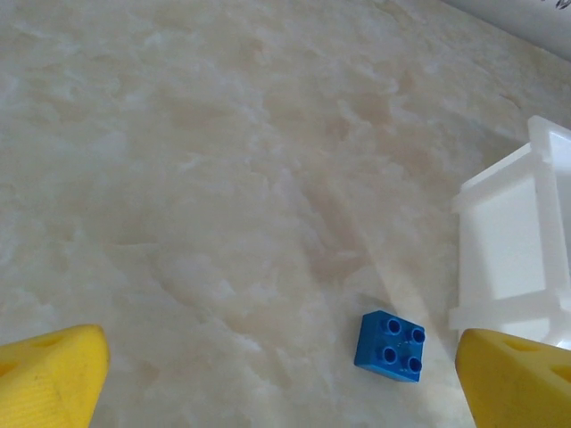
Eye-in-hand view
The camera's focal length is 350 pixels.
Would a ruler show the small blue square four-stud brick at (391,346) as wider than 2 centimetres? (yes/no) Yes.
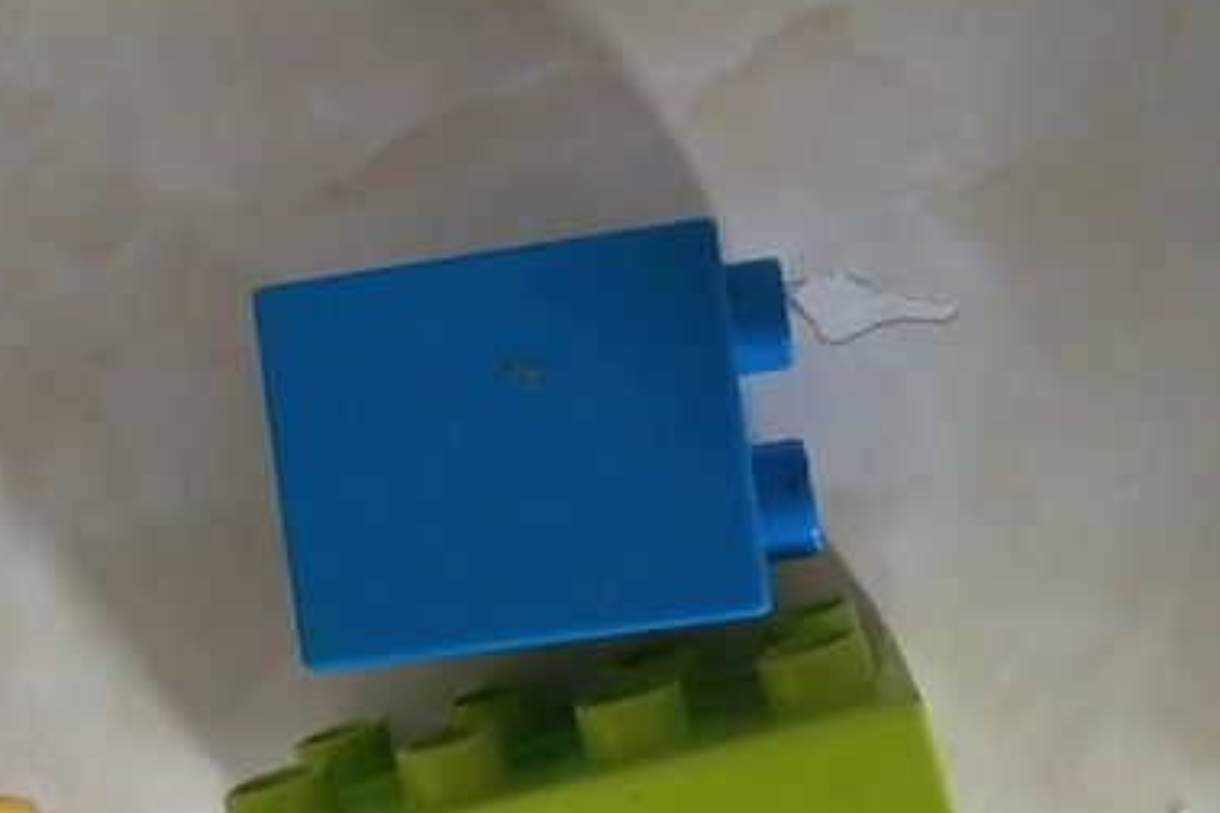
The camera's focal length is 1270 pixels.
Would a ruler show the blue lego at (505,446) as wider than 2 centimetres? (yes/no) Yes.
